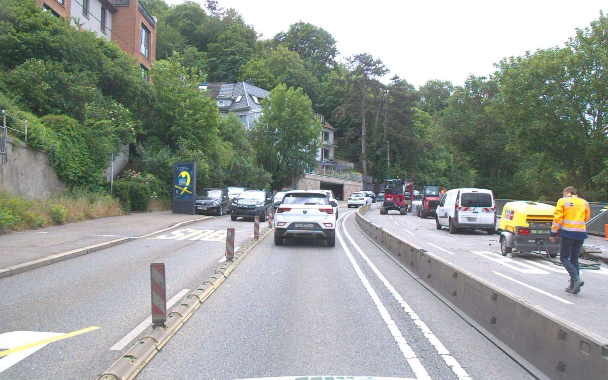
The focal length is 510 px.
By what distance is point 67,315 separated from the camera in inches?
241

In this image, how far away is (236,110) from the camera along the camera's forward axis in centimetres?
7450

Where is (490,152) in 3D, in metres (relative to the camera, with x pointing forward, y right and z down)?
(55.01, 19.48, -3.55)

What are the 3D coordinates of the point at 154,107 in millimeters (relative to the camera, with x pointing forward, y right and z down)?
(30939, -9335, -4576)

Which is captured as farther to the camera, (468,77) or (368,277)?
(468,77)

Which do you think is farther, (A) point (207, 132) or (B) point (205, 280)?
(A) point (207, 132)

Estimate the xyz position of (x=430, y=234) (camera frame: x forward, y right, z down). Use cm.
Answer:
(1988, 471, 176)

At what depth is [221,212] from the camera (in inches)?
1124

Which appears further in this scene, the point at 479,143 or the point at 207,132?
the point at 479,143

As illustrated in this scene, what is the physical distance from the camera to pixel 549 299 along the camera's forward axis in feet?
25.3

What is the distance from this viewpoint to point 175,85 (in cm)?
3270

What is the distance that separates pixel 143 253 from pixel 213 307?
5831 millimetres

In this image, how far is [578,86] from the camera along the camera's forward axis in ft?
86.7

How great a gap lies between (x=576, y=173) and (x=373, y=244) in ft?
61.5

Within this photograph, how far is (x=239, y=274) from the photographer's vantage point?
9379 mm

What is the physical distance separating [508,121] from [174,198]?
1920cm

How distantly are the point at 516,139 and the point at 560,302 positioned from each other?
20661 millimetres

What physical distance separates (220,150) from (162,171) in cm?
877

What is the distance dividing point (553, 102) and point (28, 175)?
22.2m

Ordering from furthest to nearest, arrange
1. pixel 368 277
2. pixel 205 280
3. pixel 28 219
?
pixel 28 219, pixel 368 277, pixel 205 280

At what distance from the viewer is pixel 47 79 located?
76.6 ft

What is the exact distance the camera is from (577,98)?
89.5 feet

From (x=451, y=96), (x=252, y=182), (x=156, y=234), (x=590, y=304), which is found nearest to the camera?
(x=590, y=304)
